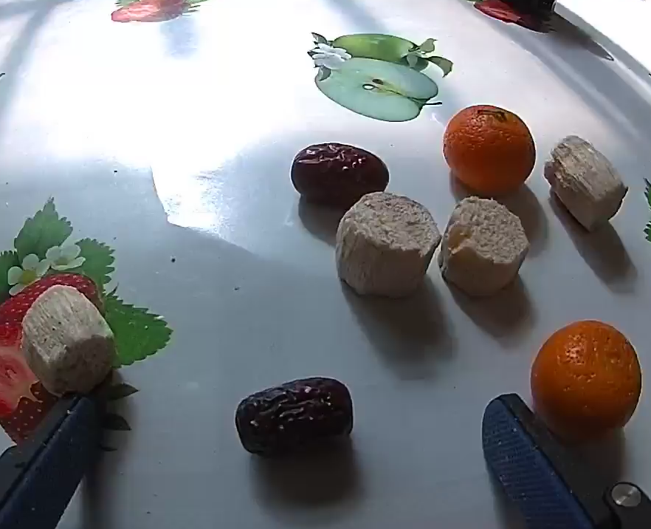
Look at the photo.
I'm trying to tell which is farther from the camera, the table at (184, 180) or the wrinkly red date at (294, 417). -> table
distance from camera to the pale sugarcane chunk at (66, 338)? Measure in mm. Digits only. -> 95
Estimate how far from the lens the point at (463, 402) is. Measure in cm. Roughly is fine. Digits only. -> 12
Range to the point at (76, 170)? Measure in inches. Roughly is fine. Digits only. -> 6
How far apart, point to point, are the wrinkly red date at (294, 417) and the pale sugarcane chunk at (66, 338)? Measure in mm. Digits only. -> 57
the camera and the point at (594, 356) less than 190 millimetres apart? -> Yes.
